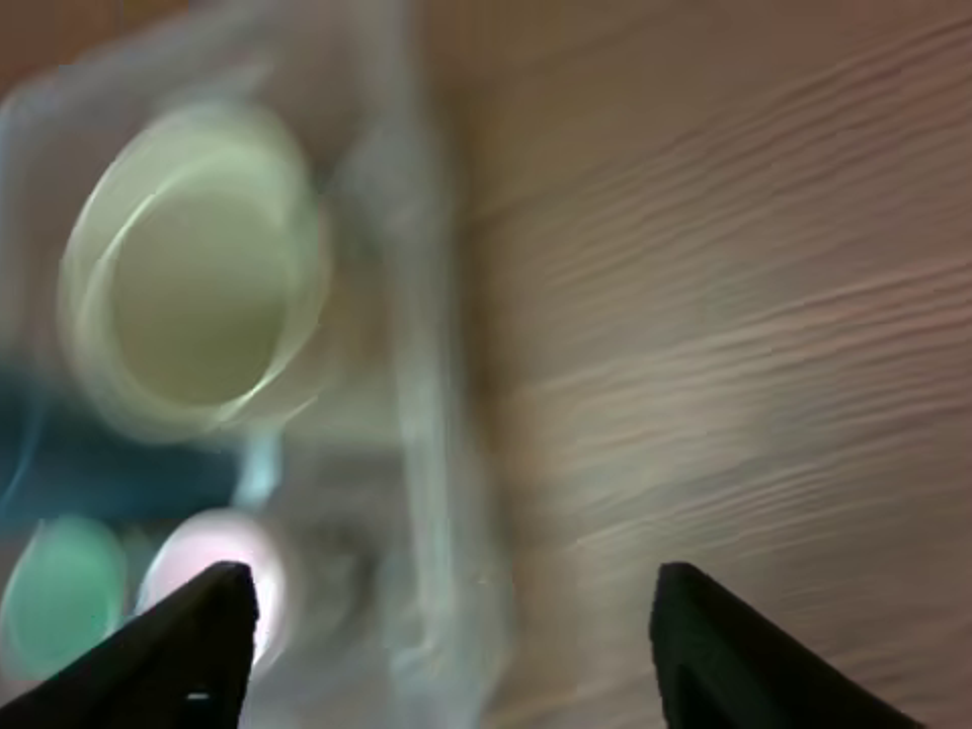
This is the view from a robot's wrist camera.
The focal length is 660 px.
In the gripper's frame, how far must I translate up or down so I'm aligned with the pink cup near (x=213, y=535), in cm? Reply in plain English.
It's 13.6 centimeters down in the gripper's frame.
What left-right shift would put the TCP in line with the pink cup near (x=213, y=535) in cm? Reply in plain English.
It comes to 11.1 centimeters left.
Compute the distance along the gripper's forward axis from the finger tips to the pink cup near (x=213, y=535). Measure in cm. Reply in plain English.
About 18.0 centimeters.
